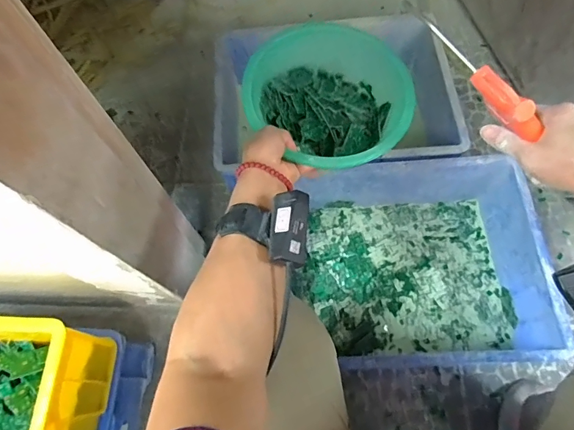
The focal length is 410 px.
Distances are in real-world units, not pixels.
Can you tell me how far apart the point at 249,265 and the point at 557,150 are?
0.967ft

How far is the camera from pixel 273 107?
588 mm

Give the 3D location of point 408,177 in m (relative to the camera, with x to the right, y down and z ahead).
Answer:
(0.230, -0.071, 0.772)

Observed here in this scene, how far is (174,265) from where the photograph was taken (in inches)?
25.13

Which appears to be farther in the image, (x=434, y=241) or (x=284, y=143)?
(x=434, y=241)

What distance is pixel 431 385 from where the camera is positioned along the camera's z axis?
751 mm

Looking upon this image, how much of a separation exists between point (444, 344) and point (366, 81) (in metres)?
0.506

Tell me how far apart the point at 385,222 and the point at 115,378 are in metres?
0.580

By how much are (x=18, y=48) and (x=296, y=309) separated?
34.1cm

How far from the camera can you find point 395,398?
0.749 metres

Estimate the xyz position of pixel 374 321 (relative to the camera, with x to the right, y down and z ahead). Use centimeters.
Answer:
(16.7, 20.3, 77.9)

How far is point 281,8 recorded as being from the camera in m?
1.189

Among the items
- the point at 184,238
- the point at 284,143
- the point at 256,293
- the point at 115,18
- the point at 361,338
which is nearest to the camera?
the point at 256,293

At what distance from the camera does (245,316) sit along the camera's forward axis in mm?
355

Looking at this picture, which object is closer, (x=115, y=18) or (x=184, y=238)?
(x=184, y=238)

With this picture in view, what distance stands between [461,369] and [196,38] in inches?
40.68

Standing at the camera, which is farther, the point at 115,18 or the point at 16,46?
the point at 115,18

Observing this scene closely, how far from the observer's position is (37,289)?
81.5 centimetres

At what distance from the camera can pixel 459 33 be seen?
3.390 feet

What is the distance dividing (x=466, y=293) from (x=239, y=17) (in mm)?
939

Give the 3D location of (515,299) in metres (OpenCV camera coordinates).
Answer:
(0.408, 0.152, 0.732)

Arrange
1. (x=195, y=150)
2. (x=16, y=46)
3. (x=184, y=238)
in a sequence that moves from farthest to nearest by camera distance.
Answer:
(x=195, y=150) → (x=184, y=238) → (x=16, y=46)

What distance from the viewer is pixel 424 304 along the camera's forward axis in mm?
786
